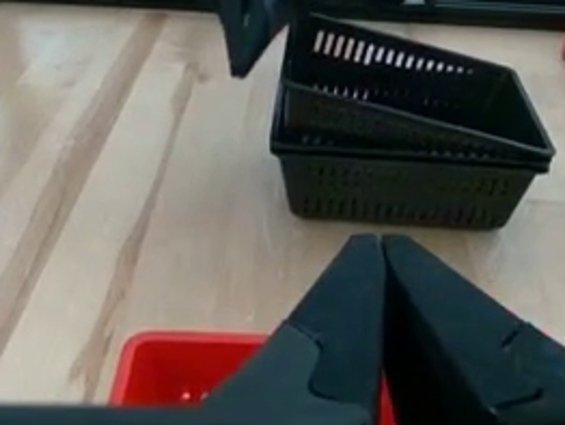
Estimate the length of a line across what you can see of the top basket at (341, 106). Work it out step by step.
True size ≈ 16.8 cm
Opposite edges: (283, 68), (546, 134)
Apparent size = √((546 - 283)² + (134 - 68)²) = 271 px
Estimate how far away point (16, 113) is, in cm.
50.5
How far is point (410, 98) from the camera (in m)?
0.469
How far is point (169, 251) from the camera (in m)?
0.384
